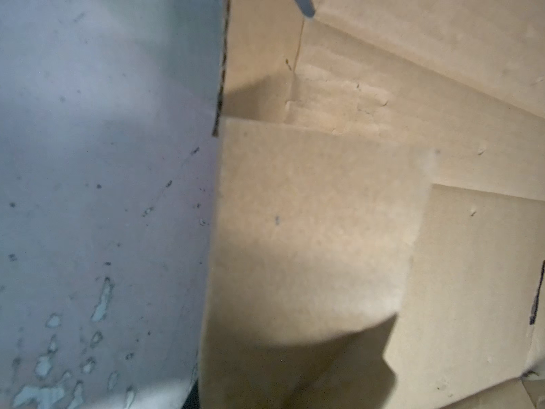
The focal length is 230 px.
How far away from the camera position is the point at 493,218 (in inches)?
7.37

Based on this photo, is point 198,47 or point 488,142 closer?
point 198,47

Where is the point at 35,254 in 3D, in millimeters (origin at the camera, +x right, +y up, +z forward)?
(-86, -17, 75)

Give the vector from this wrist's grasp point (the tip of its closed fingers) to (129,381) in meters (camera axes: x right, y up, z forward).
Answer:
(-0.053, -0.011, -0.002)

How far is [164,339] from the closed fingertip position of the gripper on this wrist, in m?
0.04

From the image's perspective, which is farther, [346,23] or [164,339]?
[346,23]

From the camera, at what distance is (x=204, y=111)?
10.2 centimetres

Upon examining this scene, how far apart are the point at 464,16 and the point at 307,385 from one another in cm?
19.7

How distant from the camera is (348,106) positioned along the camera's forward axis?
123mm

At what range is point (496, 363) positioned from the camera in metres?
0.20

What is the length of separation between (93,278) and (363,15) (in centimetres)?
16.3

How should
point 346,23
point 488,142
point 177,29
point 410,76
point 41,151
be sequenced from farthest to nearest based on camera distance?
point 488,142
point 410,76
point 346,23
point 177,29
point 41,151

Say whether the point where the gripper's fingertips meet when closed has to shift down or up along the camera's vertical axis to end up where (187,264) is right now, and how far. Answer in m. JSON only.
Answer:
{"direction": "up", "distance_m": 0.033}

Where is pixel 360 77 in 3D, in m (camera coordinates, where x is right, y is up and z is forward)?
(0.044, 0.059, 0.125)

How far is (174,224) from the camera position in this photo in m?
0.10

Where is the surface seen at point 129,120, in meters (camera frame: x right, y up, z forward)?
(-0.057, 0.030, 0.089)

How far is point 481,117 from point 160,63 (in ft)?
0.67

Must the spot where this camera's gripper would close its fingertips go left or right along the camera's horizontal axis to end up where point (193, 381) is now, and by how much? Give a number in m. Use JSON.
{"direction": "left", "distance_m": 0.029}

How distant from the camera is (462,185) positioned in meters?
0.17

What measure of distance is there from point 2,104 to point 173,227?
66mm

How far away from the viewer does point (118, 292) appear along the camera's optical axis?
8.6 cm

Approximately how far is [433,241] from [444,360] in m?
0.09

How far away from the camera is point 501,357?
0.20 metres

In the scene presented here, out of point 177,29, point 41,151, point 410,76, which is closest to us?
point 41,151

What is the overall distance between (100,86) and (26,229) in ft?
0.18

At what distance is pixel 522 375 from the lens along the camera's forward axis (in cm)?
21.7

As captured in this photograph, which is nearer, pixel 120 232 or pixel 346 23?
pixel 120 232
